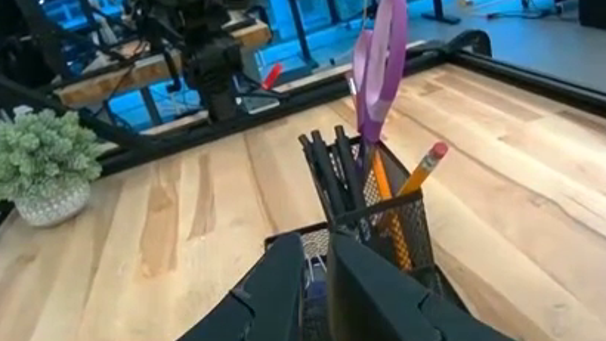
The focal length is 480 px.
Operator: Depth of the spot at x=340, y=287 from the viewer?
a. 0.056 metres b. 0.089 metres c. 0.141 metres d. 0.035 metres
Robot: b.
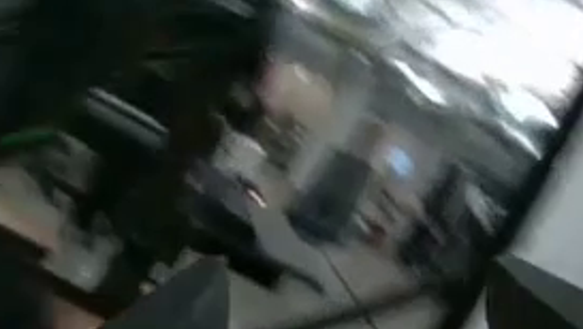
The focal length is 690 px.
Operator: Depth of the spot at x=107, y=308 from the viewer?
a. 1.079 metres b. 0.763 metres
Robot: b.
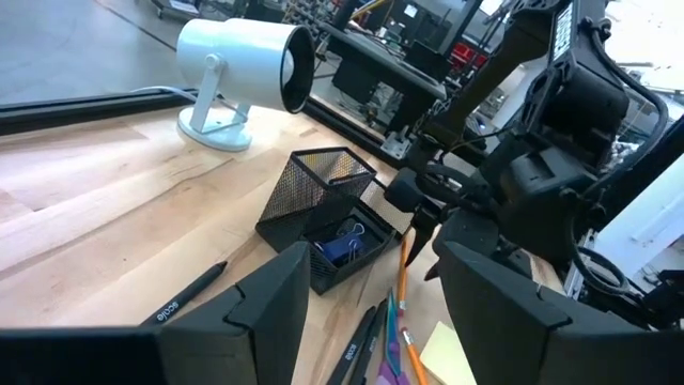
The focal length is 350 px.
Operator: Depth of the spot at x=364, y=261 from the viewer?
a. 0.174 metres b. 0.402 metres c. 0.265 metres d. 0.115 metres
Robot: b.
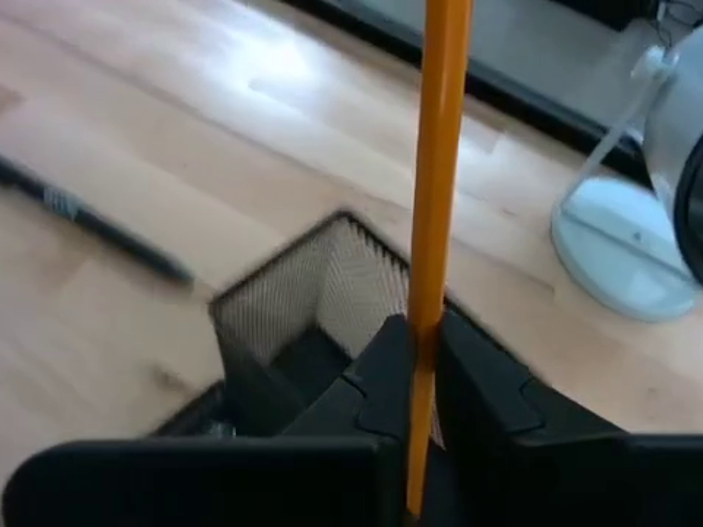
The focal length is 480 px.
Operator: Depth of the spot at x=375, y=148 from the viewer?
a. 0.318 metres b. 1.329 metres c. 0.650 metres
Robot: a.
